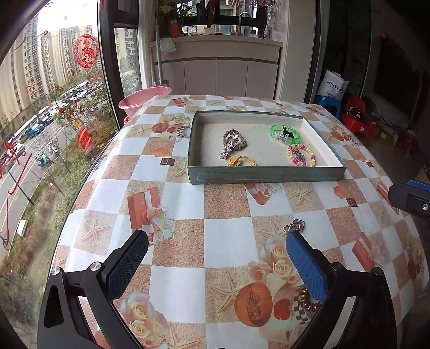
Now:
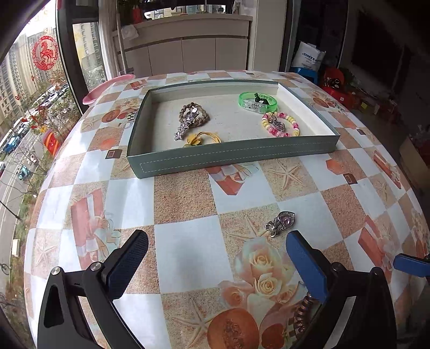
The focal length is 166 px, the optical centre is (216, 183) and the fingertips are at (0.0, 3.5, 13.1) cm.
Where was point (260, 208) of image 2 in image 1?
[281, 216]
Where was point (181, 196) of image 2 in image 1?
[224, 201]
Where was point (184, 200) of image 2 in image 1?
[227, 204]
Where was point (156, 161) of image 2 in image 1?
[207, 173]
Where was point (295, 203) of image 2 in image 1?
[305, 215]
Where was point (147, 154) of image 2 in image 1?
[202, 167]
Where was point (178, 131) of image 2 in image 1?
[223, 152]
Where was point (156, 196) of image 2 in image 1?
[206, 198]
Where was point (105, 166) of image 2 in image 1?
[160, 170]
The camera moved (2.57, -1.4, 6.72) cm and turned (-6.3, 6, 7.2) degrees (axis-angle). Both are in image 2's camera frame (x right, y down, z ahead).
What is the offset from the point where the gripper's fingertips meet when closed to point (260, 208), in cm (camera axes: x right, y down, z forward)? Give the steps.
In image 1: (281, 216)
Lens distortion: small
Corrected for the turn = (281, 216) rotated by (6.3, -6, -7.2) degrees = (263, 190)
Shift in y = 190 - 208 = -18 px
Pixels from centre = 190 - 183 = 7 px
Depth = (focal length * move down - pixels from centre * move ahead) / shift = (166 * (-1.4) - 7 * 6.72) / (-18) = (-232.4 - 47.04) / (-18) = -279.44 / (-18) = 15.5 cm
Right of the camera = (x - centre x) * depth / focal length = (260 - 216) * 15.5 / 166 = 4.1 cm
Down from the camera = (y - centre y) * depth / focal length = (208 - 183) * 15.5 / 166 = 2.3 cm
From the fingertips = (right, down, depth) - fingertips = (4.1, 2.3, 15.5) - (0.0, 3.5, 13.1) = (4.1, -1.2, 2.4) cm
Between the fingers? no
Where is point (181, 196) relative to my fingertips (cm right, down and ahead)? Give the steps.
In image 1: (224, 201)
Lens distortion: small
Corrected for the turn = (224, 201) rotated by (6.3, -6, -7.2) degrees = (208, 183)
Shift in x = 208 - 181 = 27 px
Pixels from centre = 208 - 216 = -8 px
Depth = (focal length * move right - pixels from centre * move ahead) / shift = (166 * 2.57 - (-8) * 6.72) / 27 = (426.62 - (-53.76)) / 27 = 480.38 / 27 = 17.8 cm
Right of the camera = (x - centre x) * depth / focal length = (181 - 216) * 17.8 / 166 = -3.8 cm
Down from the camera = (y - centre y) * depth / focal length = (196 - 183) * 17.8 / 166 = 1.4 cm
From the fingertips = (right, down, depth) - fingertips = (-3.8, 1.4, 17.8) - (0.0, 3.5, 13.1) = (-3.8, -2.1, 4.7) cm
Between the fingers? no
